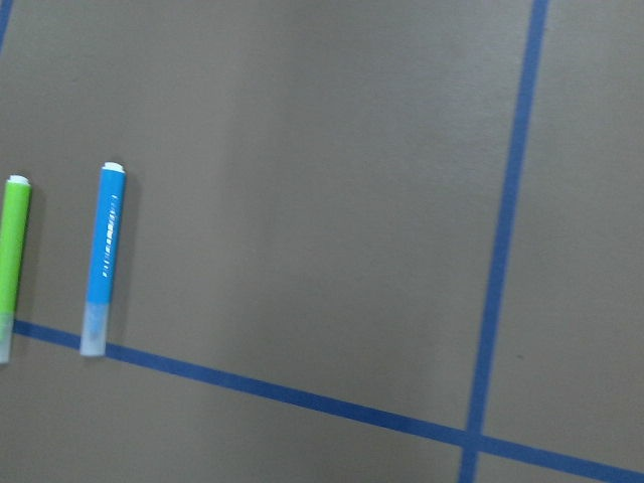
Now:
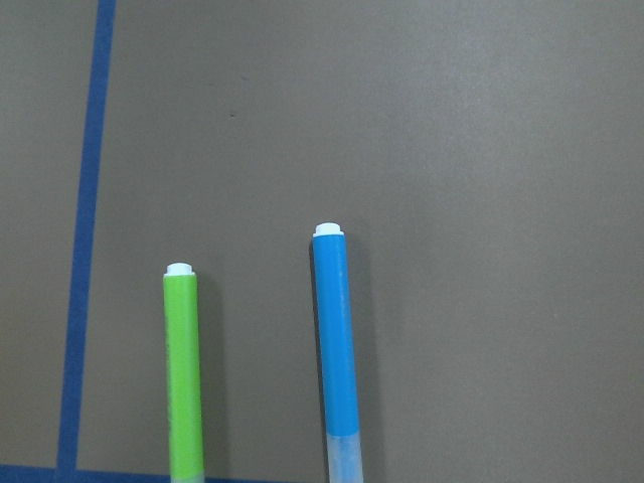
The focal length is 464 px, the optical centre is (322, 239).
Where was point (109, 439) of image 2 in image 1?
out of view
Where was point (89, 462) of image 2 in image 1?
out of view
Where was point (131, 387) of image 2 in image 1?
out of view
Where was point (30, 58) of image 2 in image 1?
out of view
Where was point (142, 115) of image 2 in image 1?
out of view
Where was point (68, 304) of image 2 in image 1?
out of view
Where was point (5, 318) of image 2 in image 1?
out of view
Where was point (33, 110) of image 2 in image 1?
out of view
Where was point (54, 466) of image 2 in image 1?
out of view
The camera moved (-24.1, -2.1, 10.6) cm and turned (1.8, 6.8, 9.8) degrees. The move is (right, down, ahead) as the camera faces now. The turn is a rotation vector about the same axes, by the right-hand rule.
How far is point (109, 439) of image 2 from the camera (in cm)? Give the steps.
Match in image 1: out of view, so can't triangulate
Depth by eye ≈ 22.0 cm
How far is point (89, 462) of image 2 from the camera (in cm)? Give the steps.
Match in image 1: out of view, so can't triangulate
Depth by eye ≈ 21.9 cm
